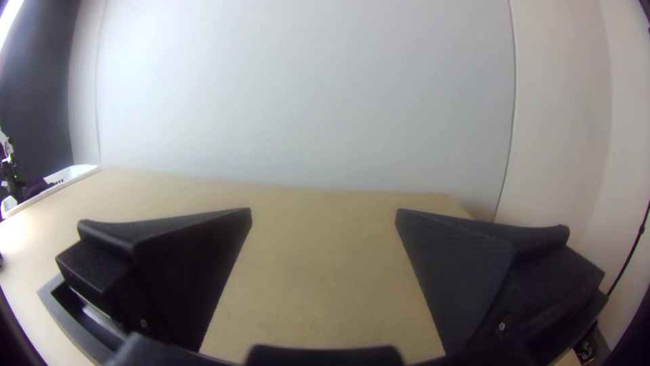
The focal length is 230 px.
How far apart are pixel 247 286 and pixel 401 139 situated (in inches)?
21.40

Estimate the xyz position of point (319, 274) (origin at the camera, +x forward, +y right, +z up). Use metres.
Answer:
(0.286, -0.008, -0.160)

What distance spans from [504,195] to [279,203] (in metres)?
0.749

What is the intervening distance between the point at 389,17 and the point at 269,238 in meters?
0.629

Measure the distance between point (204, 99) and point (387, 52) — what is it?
0.575 m

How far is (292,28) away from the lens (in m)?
0.588

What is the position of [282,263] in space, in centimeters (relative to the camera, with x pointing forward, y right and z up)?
(30.1, -6.2, -15.4)

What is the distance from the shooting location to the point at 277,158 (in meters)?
0.680

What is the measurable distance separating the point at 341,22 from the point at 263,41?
9.07 inches

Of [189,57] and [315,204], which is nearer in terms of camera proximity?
[315,204]

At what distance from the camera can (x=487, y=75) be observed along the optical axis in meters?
0.570

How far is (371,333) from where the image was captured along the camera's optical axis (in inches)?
7.40

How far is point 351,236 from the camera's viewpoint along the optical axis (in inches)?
14.92

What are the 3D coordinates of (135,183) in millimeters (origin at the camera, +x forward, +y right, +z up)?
(522, -573, -84)

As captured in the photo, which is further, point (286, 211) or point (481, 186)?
point (481, 186)

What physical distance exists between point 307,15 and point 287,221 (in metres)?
0.547

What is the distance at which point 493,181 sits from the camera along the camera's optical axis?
0.645m

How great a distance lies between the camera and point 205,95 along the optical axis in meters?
0.654

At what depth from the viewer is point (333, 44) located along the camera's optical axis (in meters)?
0.592

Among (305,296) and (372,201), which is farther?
(372,201)

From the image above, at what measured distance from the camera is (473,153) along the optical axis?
630 millimetres

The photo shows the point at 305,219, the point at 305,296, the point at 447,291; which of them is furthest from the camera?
the point at 305,219

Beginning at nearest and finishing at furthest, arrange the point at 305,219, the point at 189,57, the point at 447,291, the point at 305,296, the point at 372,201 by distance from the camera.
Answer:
the point at 447,291 < the point at 305,296 < the point at 305,219 < the point at 372,201 < the point at 189,57
